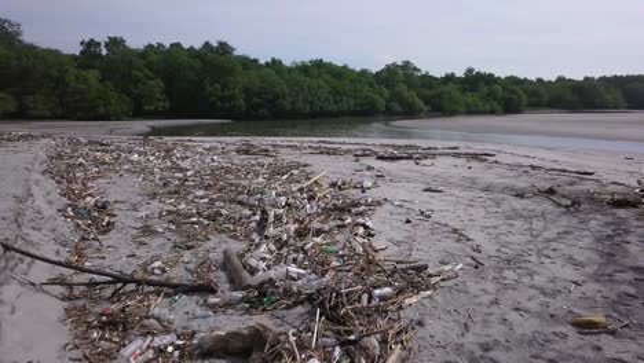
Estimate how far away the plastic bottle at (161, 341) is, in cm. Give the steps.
Opposite edges: (151, 341), (177, 340)
Real size ≈ 23.7 cm
Size in pixels = √((177 - 151)² + (341 - 340)²) = 26 px
Focal length ≈ 470 px
Distance = focal length × real size / size in pixels = 470 × 23.7 / 26 = 428.4 cm
